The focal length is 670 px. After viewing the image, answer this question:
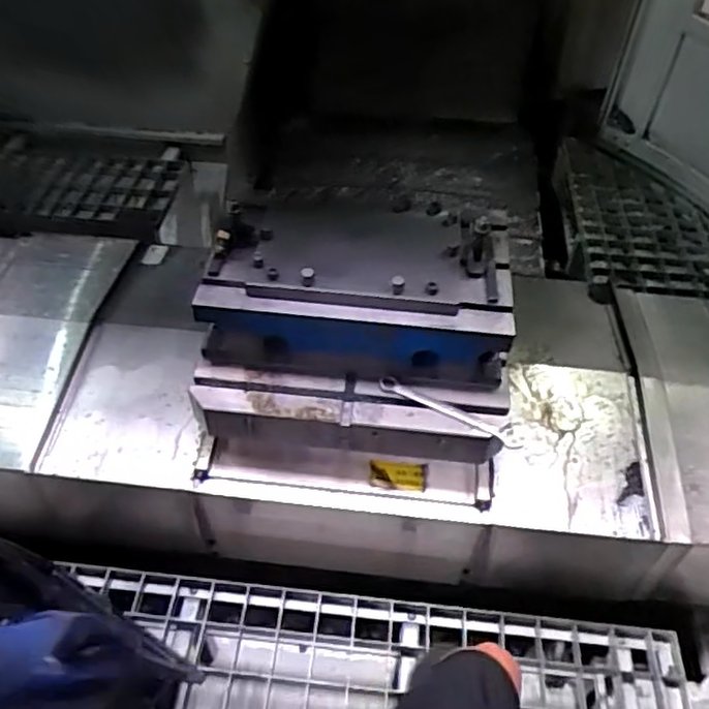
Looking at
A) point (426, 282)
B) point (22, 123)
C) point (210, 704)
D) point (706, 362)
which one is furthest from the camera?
point (22, 123)

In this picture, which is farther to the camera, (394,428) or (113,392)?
(113,392)

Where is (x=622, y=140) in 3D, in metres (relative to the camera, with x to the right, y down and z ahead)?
(0.895, -0.715, 2.248)

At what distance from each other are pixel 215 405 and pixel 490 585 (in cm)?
73.8

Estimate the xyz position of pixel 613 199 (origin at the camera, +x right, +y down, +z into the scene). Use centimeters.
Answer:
(80.2, -47.9, 208.8)

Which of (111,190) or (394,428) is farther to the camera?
(111,190)

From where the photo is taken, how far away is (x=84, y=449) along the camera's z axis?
53.57 inches

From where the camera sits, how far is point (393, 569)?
5.346 feet

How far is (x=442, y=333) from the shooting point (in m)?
1.22

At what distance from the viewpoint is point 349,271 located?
1.23m

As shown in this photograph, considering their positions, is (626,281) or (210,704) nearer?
(210,704)

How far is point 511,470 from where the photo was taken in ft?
4.36

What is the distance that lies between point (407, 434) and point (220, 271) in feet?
1.54

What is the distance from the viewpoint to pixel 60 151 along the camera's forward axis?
2203mm

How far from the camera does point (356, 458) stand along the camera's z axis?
1.33m

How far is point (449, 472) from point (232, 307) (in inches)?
20.63

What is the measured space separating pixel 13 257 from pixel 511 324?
49.36 inches

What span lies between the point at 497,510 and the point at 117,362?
0.86 m

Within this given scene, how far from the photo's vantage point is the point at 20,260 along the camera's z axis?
5.487 ft

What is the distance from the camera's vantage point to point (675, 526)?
1.27 metres

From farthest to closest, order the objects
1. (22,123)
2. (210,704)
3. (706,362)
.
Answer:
(22,123)
(706,362)
(210,704)

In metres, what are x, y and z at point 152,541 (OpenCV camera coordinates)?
(-0.463, 0.427, 1.543)

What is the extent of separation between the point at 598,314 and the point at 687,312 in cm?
22.0
